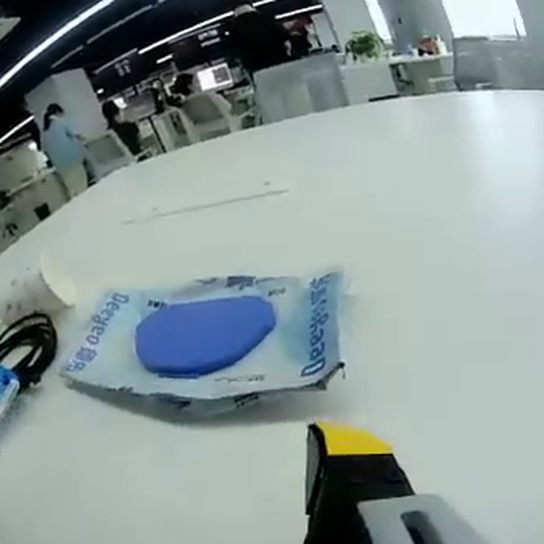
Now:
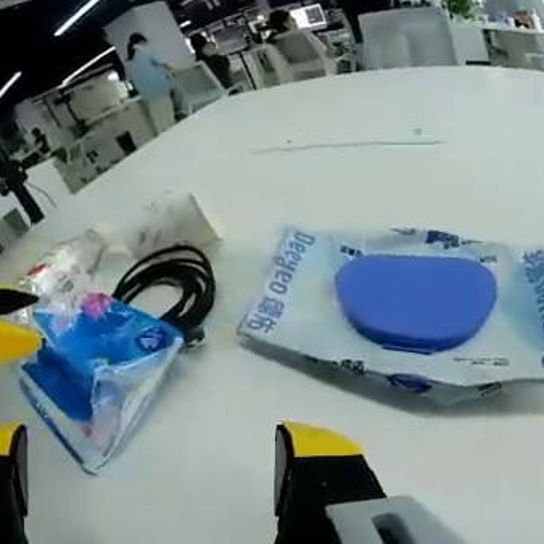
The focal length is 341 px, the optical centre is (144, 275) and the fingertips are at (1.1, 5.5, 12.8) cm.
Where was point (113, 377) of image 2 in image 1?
out of view
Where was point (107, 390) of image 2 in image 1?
out of view
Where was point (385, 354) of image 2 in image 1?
[158, 381]
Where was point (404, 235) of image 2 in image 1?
[205, 284]
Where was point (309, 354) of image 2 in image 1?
[105, 386]
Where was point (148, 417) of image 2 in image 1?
out of view
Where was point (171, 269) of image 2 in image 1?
[32, 332]
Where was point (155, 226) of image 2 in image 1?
[16, 298]
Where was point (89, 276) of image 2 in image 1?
out of view
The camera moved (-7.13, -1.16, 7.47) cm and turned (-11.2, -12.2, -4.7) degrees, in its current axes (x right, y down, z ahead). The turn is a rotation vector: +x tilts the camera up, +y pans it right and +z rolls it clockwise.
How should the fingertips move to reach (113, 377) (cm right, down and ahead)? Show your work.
Match in image 1: out of view, so can't triangulate
Depth by eye ≈ 17.7 cm
Right of the camera ≈ -1.7 cm
Down from the camera ≈ 5.5 cm
Offset = (right, down, depth) - fingertips = (-1.7, 5.5, 17.7) - (1.1, 5.5, 12.8) = (-2.8, 0.0, 4.9) cm
Between the fingers? no
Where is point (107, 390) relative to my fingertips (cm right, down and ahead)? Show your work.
Match in image 1: out of view, so can't triangulate
Depth by eye ≈ 17.7 cm
Right of the camera ≈ -2.0 cm
Down from the camera ≈ 6.2 cm
Offset = (right, down, depth) - fingertips = (-2.0, 6.2, 17.7) - (1.1, 5.5, 12.8) = (-3.1, 0.7, 4.9) cm
Between the fingers? no
